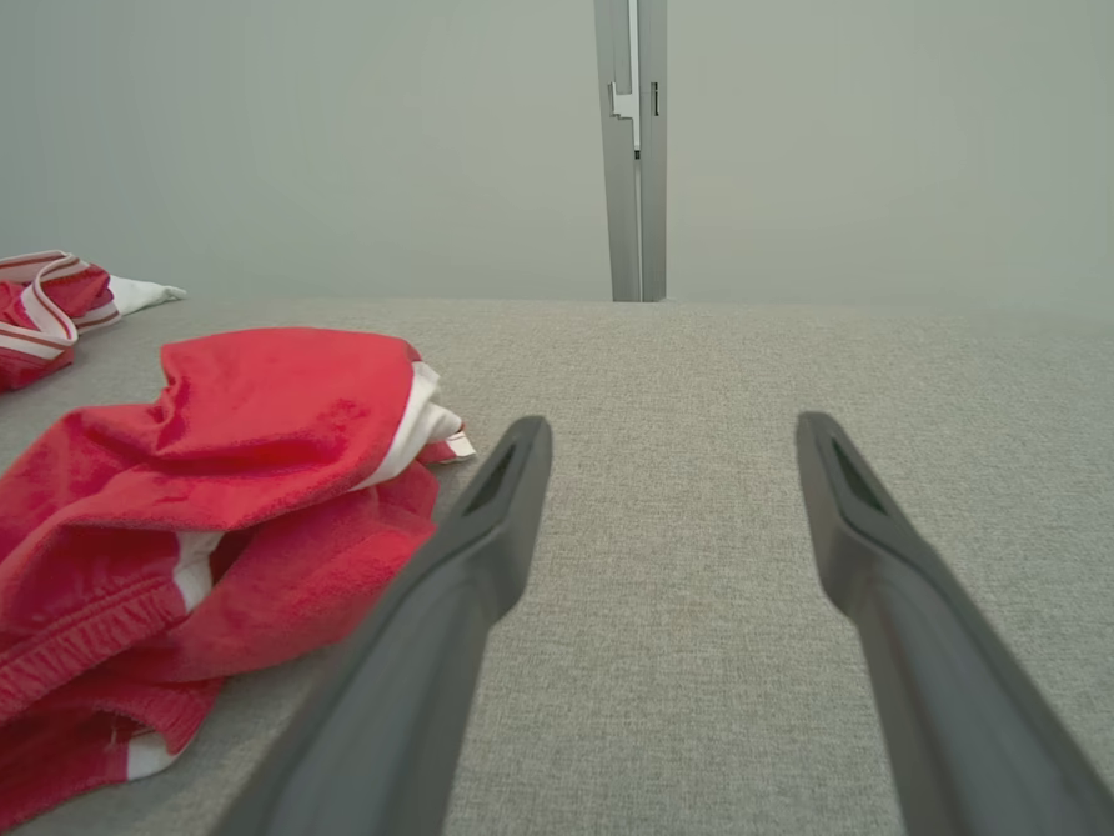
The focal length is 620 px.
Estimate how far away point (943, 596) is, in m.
0.073
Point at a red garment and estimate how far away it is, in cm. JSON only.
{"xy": [197, 527], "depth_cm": 16.4}
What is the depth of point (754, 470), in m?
0.299
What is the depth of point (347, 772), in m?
0.056
